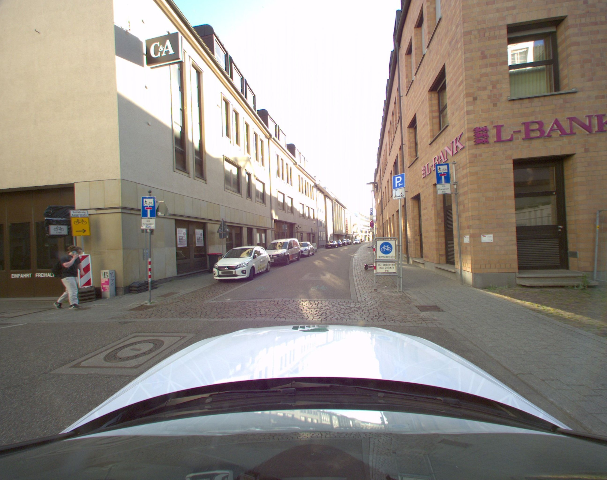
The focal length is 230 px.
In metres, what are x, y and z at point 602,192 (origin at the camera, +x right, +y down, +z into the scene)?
(7.90, -1.23, 6.08)

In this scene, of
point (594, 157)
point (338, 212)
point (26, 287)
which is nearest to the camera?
point (594, 157)

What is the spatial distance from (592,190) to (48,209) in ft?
58.4

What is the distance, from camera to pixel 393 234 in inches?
830

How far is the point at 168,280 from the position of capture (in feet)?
32.0

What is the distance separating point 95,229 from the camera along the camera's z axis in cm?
793

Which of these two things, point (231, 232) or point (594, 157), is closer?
point (594, 157)

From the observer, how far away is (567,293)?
5.33 m

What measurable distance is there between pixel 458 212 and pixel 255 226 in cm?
1474

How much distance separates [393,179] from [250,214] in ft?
43.0

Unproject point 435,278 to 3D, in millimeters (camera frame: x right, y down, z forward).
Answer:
(4600, 1411, 8200)

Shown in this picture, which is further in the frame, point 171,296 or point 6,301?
point 6,301

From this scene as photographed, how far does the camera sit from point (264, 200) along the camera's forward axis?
70.7 feet

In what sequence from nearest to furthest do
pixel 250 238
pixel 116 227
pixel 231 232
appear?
pixel 116 227, pixel 231 232, pixel 250 238

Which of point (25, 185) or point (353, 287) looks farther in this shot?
point (25, 185)

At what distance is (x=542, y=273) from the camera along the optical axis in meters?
6.26

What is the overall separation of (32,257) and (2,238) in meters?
1.34

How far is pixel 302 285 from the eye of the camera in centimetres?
784

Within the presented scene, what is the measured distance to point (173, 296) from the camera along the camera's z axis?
7586mm

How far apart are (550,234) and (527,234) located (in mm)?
558

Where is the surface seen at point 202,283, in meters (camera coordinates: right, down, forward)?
(-4.49, 1.87, 9.67)

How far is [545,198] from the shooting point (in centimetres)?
666

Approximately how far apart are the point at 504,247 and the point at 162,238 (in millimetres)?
12097
